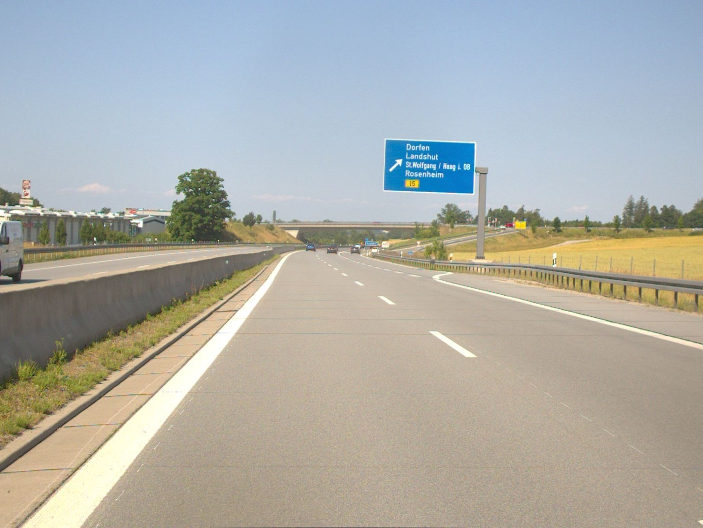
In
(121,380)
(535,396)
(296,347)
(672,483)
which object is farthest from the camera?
(296,347)

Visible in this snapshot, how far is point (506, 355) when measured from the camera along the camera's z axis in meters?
20.7

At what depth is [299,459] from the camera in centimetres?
1057

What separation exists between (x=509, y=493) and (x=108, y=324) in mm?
12862

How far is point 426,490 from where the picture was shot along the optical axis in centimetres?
943

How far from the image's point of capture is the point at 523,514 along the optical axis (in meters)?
8.63

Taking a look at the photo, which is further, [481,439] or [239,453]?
[481,439]

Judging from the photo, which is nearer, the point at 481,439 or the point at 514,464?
the point at 514,464

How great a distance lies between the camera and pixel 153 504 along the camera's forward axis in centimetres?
869

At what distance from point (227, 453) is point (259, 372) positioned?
6620 millimetres

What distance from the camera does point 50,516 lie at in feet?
27.3

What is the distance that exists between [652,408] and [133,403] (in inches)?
193

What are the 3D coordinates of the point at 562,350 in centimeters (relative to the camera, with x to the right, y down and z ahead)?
(300, 122, 2145)

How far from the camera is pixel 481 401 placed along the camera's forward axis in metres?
14.6

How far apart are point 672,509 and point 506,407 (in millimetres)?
5338

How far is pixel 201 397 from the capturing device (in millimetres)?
14669

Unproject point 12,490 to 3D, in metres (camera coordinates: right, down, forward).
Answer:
(-2.11, 1.40, 9.36)

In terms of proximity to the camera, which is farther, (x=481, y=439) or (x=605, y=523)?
(x=481, y=439)

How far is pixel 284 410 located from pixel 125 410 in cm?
146

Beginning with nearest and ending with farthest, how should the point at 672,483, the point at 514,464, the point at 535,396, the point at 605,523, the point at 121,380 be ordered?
the point at 605,523, the point at 672,483, the point at 514,464, the point at 535,396, the point at 121,380

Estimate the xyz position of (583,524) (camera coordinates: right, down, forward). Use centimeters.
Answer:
(126, 140, 821)

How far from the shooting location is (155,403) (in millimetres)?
14328

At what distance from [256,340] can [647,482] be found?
13.7 meters
